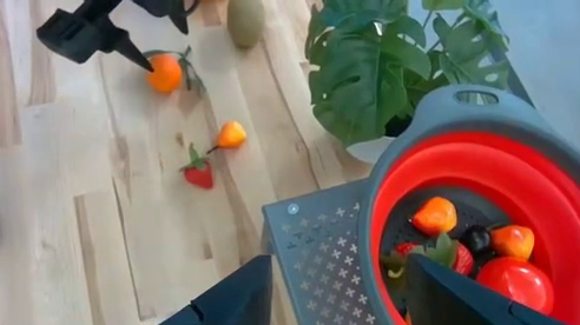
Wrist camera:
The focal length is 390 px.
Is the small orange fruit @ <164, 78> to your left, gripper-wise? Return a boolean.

True

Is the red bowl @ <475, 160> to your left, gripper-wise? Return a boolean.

False

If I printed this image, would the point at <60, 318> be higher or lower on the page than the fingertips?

The point at <60, 318> is lower in the image.

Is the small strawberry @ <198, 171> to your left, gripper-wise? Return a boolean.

True

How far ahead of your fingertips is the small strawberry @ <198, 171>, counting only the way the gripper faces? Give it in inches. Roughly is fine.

Close to 13 in.

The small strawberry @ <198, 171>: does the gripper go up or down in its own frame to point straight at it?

Move the gripper down.

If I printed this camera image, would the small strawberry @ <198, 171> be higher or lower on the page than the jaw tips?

The small strawberry @ <198, 171> is higher in the camera image.

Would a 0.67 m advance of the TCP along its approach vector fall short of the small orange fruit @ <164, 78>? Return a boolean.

False

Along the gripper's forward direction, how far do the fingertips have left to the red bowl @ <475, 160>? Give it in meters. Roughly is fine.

0.20 m in the pointing direction.

